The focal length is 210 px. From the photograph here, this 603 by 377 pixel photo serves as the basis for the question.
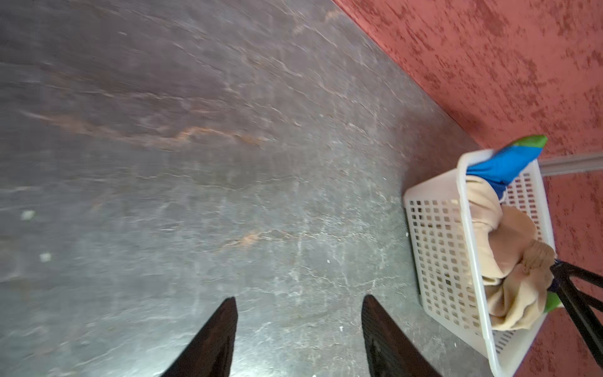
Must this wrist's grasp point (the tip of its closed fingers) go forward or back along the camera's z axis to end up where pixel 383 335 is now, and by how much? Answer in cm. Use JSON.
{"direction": "back", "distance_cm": 2.3}

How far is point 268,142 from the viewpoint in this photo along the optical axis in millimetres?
243

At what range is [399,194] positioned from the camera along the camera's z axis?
360 mm

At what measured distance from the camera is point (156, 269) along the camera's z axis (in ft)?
0.58

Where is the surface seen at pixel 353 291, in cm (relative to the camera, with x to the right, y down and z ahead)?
(7.3, 13.1, 28.4)

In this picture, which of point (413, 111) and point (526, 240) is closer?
point (526, 240)

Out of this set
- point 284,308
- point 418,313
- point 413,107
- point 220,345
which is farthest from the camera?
point 413,107

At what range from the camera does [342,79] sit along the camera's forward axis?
1.037 feet

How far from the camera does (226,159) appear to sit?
0.22 meters

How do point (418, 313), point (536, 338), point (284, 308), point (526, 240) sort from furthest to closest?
point (536, 338)
point (418, 313)
point (526, 240)
point (284, 308)

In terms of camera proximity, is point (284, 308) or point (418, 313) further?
point (418, 313)

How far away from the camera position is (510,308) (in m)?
0.26

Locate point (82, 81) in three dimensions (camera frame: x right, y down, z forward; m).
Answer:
(-0.171, -0.078, 0.166)

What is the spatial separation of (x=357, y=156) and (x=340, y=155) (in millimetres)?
32

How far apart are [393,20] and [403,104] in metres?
0.13

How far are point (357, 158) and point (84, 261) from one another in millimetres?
306

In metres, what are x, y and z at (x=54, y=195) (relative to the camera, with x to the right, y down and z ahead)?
(-0.176, 0.006, 0.152)

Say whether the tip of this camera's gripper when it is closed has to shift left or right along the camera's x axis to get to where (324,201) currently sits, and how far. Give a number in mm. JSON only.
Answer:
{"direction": "right", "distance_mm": 34}

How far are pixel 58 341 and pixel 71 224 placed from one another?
74 mm

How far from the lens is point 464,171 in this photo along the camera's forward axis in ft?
0.84

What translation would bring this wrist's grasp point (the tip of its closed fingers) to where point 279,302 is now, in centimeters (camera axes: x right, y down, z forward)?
(-2.0, 6.6, 13.5)

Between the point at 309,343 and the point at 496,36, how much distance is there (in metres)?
0.51

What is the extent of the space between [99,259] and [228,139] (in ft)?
0.46

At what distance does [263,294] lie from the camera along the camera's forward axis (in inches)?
8.71

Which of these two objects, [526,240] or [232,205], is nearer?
[232,205]

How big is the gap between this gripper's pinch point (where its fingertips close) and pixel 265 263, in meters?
0.14

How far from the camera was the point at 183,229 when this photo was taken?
0.19 meters
